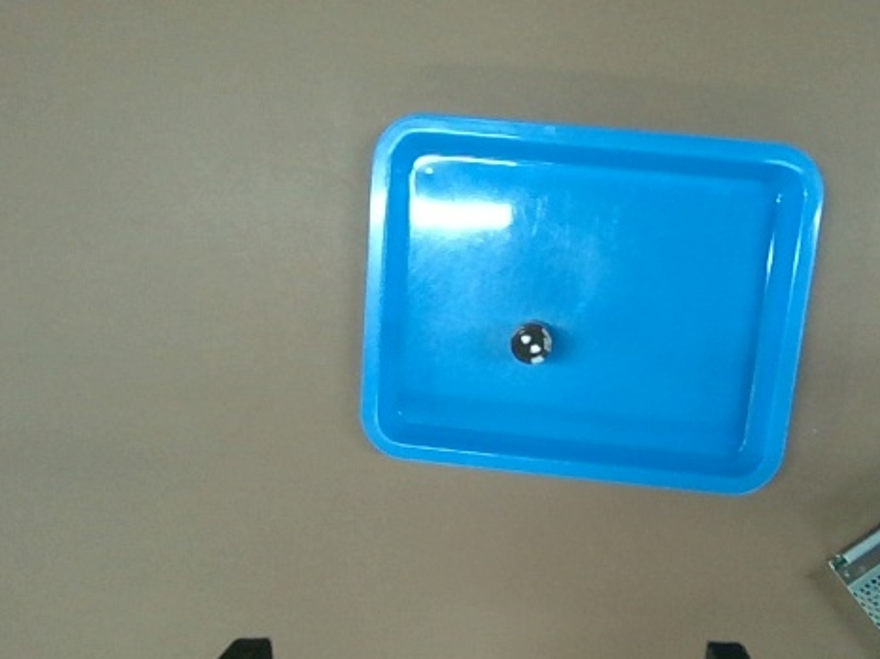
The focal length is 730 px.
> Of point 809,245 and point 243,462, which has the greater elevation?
It's point 809,245.
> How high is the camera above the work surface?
The camera is at 590 mm.
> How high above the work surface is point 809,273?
Its height is 29 mm.
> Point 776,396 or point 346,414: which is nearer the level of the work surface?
It's point 346,414.
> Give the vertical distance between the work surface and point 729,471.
It's 23 mm up.
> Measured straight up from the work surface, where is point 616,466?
It's 27 mm up.
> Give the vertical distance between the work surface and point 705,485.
It's 29 mm up.
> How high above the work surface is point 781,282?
Its height is 17 mm.
